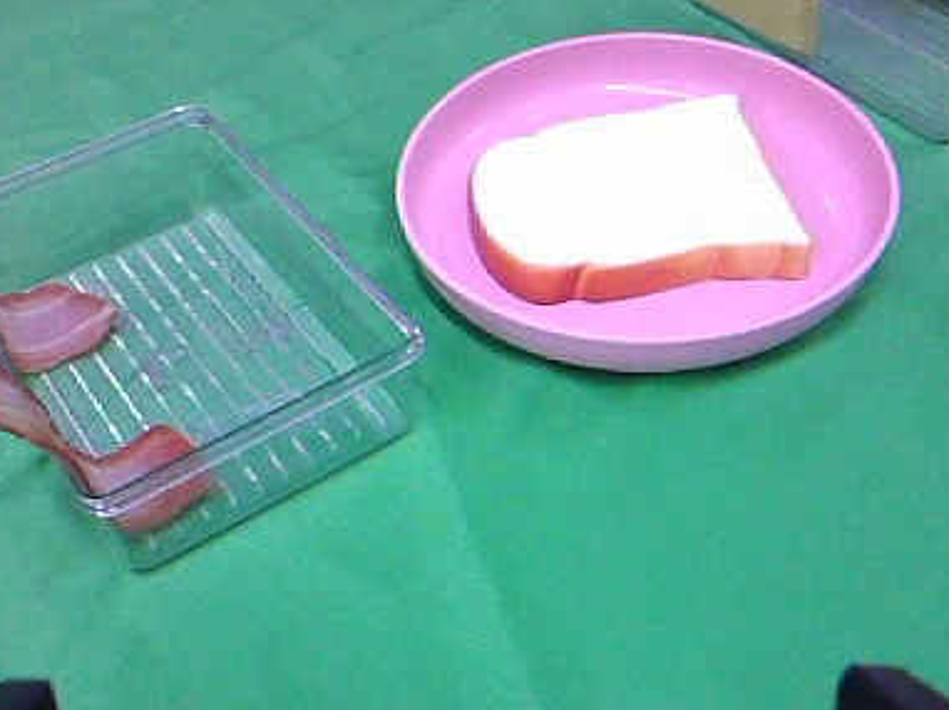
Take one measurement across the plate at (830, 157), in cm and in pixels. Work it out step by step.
Physical size ≈ 20.7 cm
Edge pixels: (398, 202), (898, 202)
Size in pixels = 898 - 398 = 500 px
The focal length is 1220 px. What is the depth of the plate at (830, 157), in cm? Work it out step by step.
Depth = focal length · physical size / size in pixels = 1220 · 20.7 / 500 = 50.5 cm
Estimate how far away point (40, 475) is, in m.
0.47
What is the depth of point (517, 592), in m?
0.43
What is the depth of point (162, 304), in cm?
53.5
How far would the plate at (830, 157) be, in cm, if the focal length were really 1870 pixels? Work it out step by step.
Depth = focal length · physical size / size in pixels = 1870 · 20.7 / 500 = 77.4 cm
